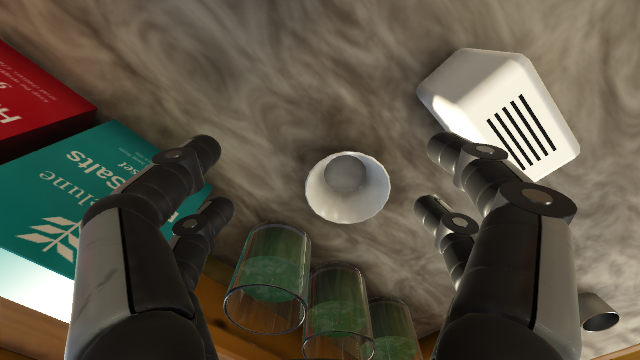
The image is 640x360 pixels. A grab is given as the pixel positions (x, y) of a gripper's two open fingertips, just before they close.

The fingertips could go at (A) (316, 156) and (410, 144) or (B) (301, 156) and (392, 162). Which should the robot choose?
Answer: B

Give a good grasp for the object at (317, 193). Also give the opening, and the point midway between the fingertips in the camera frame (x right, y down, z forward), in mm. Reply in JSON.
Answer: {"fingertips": [[302, 180], [388, 168]], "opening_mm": 90, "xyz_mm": [26, -6, 264]}

